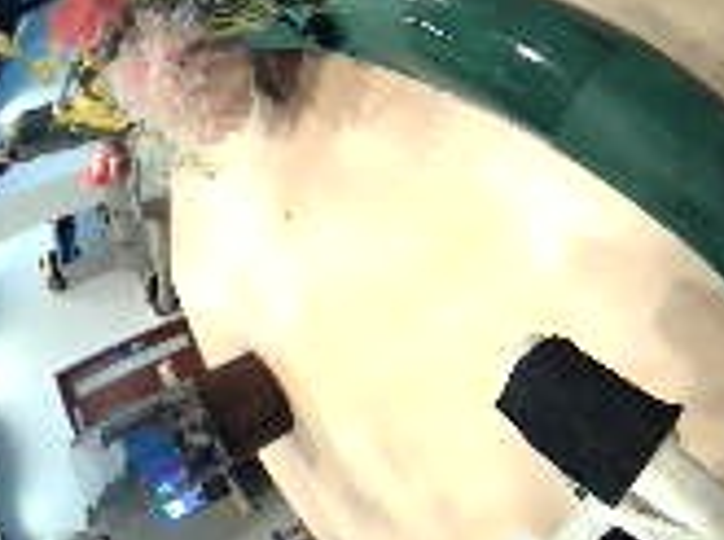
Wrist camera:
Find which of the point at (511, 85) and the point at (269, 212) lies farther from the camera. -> It's the point at (269, 212).
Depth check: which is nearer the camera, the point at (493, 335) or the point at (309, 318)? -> The point at (493, 335) is nearer.
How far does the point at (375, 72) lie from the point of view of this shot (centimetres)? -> 16.2cm.
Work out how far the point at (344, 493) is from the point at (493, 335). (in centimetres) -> Straight line: 33.2cm.
